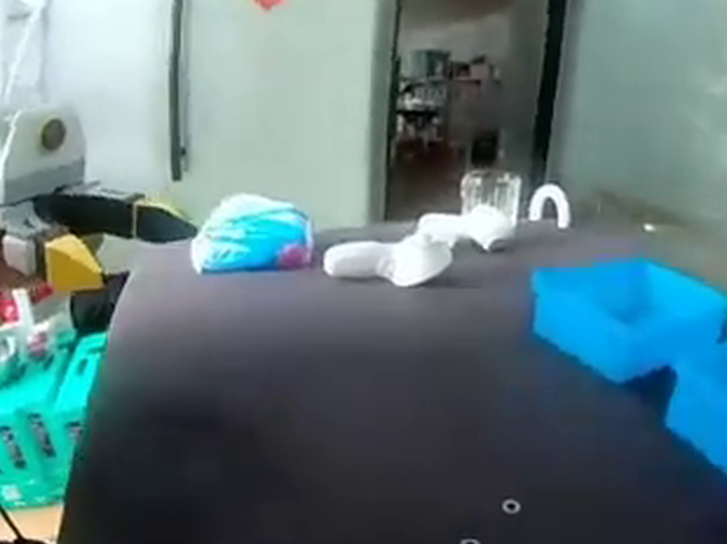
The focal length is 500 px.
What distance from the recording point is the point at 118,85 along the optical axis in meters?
1.51

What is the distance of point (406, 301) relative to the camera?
1.595 ft

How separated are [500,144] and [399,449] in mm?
777

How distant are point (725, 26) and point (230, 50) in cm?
147.3

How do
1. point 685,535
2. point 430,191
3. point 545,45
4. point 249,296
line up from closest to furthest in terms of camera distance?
point 685,535 → point 249,296 → point 545,45 → point 430,191

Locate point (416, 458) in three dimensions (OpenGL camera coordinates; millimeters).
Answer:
(29, -109, -276)

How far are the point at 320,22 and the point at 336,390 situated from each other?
61.00 inches

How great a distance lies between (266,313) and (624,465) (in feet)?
1.11

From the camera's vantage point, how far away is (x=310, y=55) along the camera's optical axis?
1600mm

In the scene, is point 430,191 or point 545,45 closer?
point 545,45

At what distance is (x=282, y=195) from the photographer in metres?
1.76

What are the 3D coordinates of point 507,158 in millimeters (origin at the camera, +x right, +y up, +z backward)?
(266, 225, -913)

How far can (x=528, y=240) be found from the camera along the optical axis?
691mm

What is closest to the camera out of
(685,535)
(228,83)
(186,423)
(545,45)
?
(685,535)

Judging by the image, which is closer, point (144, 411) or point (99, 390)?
point (144, 411)

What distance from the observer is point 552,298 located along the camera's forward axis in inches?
15.38

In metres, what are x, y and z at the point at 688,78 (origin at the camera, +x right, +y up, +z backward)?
(0.420, 0.294, -0.545)

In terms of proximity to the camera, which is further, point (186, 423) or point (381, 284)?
point (381, 284)

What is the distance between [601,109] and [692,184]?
21.9 cm

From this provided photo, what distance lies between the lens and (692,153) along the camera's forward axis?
0.56m

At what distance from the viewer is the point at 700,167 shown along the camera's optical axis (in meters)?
0.55

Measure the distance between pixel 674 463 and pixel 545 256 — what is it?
400 mm

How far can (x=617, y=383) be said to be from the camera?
1.115 ft
